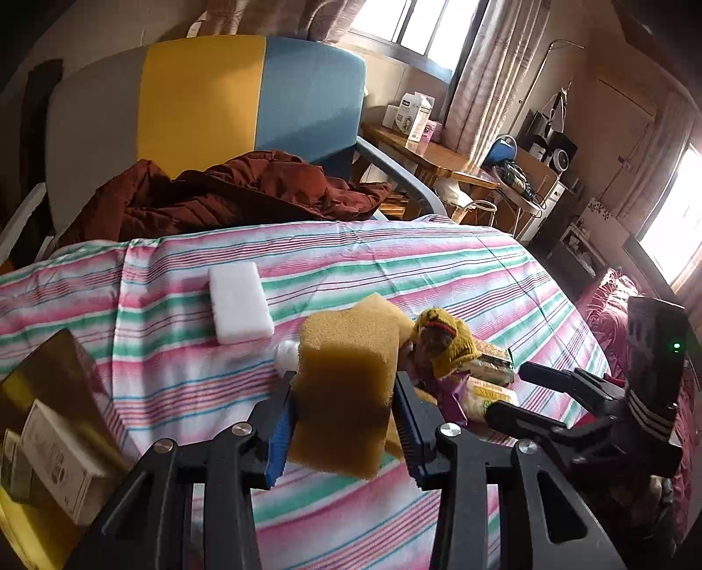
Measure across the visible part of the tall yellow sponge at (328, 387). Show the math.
True span ≈ 4.0 cm
Endpoints: (292, 382), (391, 397)
Span in the image = √((391 - 292)² + (397 - 382)²) = 100 px
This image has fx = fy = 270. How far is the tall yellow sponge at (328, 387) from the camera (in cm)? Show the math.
Distance = focal length × true span / span in the image = 270 × 4.0 / 100 = 10.8 cm
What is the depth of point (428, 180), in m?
0.889
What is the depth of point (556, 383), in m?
0.189
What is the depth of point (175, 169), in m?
0.625
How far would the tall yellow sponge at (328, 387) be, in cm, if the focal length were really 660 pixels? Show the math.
Distance = focal length × true span / span in the image = 660 × 4.0 / 100 = 26.4 cm
